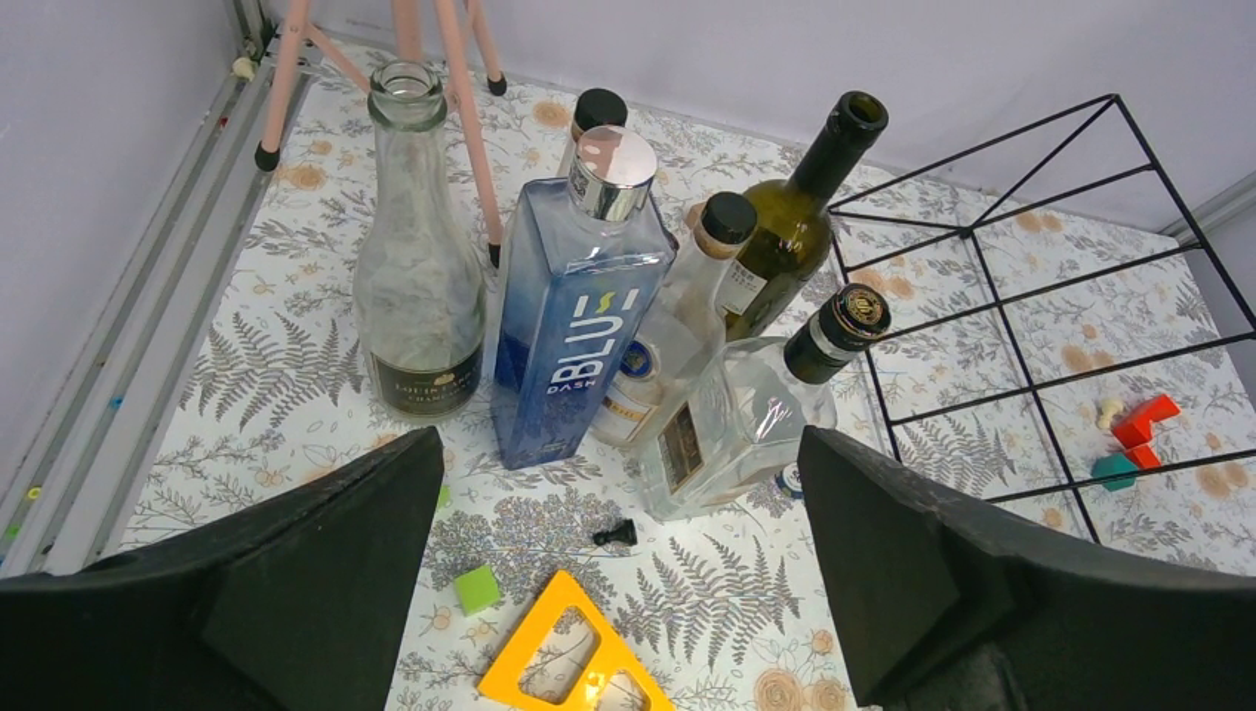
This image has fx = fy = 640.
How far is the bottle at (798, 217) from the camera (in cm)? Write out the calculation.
Real size: about 6.2 cm
Edge pixels: (746, 194), (831, 232)
Size in the image = sqrt((831 - 746)^2 + (232 - 194)^2) = 93 px
Distance = focal length * real size / size in the image = 640 * 6.2 / 93 = 42.7 cm
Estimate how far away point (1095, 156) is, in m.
0.774
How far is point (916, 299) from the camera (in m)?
0.695
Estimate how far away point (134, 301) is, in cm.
51.5
